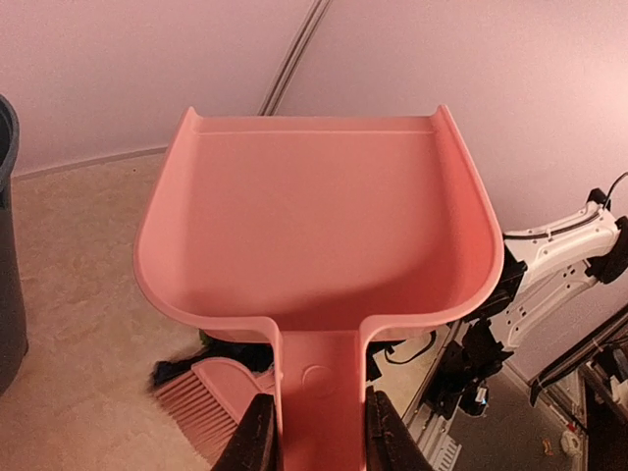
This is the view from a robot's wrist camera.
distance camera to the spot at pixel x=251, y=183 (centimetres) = 16
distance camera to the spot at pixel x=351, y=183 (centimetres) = 16
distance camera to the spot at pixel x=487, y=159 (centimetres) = 65
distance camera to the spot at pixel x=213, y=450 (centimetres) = 34
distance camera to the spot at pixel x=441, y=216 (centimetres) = 15
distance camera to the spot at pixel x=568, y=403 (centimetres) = 72
